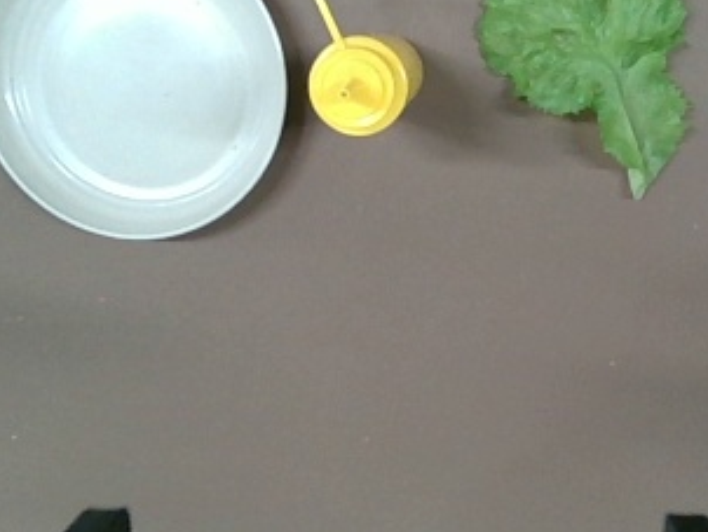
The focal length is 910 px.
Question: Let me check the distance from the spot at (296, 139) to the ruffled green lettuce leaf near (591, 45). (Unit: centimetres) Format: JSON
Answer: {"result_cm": 19.5}

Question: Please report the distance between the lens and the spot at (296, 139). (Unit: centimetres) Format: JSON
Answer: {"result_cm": 58.6}

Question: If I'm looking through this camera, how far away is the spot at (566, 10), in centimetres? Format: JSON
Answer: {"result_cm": 52.7}

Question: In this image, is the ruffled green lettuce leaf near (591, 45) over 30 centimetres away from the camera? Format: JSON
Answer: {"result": true}

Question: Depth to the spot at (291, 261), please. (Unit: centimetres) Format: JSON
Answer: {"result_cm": 60.7}

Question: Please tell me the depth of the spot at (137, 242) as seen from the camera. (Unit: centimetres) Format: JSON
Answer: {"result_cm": 62.1}

